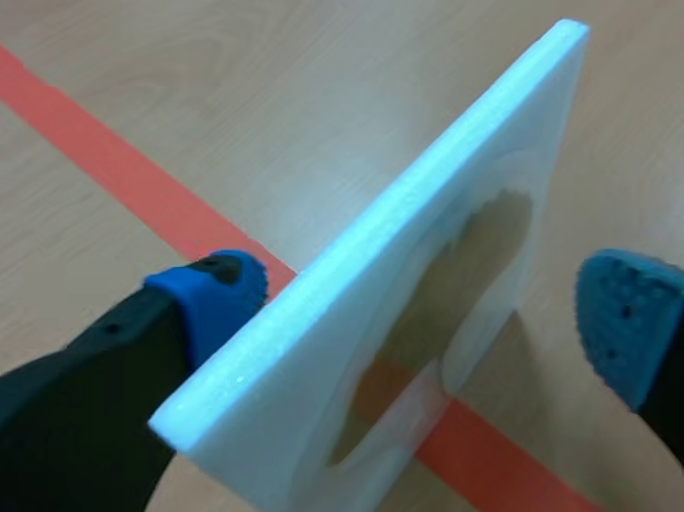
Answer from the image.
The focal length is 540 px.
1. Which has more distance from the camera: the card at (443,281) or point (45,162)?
point (45,162)
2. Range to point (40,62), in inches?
10.4
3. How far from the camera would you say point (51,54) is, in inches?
10.5
